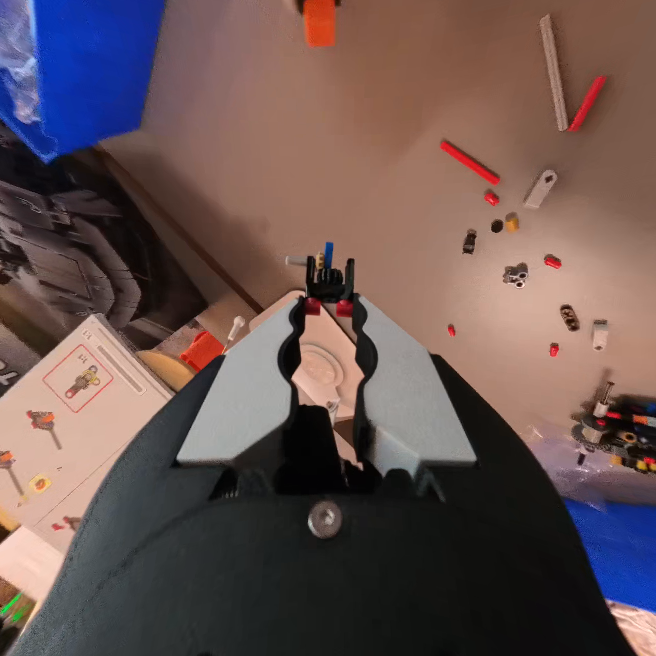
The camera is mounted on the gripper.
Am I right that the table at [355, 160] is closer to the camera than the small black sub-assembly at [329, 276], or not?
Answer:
No
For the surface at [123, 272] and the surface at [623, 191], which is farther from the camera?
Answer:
The surface at [123, 272]
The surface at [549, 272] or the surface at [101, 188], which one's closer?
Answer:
The surface at [549, 272]
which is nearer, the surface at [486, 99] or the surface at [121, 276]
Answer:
The surface at [486, 99]
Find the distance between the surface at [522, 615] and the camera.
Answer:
3.9 cm
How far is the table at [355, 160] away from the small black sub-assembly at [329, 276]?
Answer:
14.6 cm
